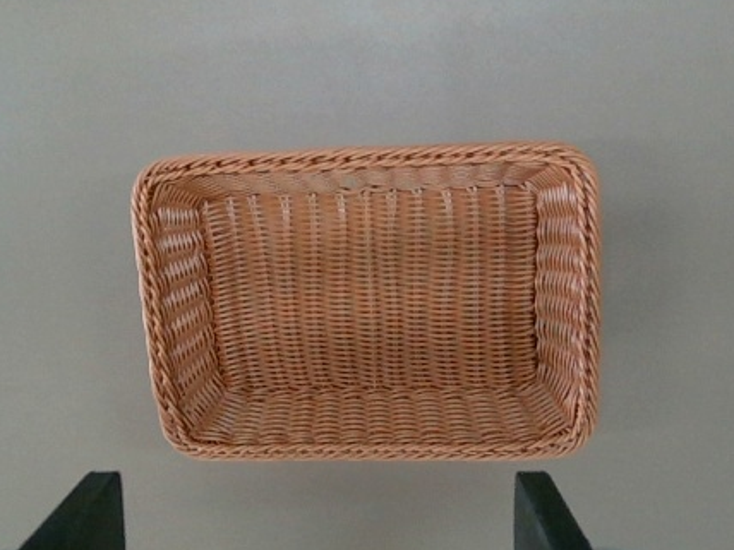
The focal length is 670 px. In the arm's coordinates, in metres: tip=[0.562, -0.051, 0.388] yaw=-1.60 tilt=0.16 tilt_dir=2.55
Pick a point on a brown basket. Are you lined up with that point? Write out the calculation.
Brown basket: at (354, 304)
Where the gripper would land: (388, 208)
Gap right in the picture: about -0.030 m
Gap up in the picture: about -0.081 m
Picture right, in the arm's axes = (cos(yaw), sin(yaw)) = (cos(-1.60), sin(-1.60)) = (-0.029, -1.000)
Picture up, in the arm's axes = (-sin(yaw), cos(yaw)) = (1.000, -0.029)
Move = gap right * picture right + gap up * picture up = -0.030 * (-0.029, -1.000) + (-0.081) * (1.000, -0.029) = (-0.080, 0.032) m
Goal = tip + move = (0.562, -0.051) + (-0.080, 0.032) = (0.482, -0.019) m
Length of the move = sqrt((-0.080)^2 + 0.032^2) = 0.086 m
Lined up (within 0.02 m)? 0.086 >= 0.02, so no
